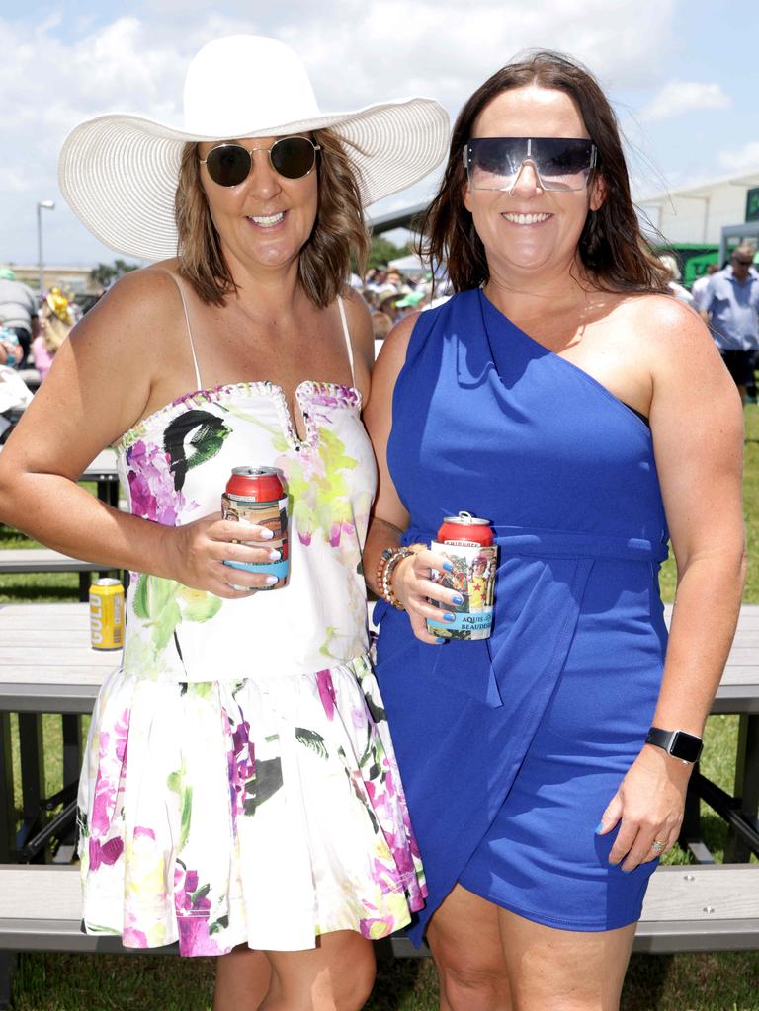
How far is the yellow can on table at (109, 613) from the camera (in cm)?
332.6
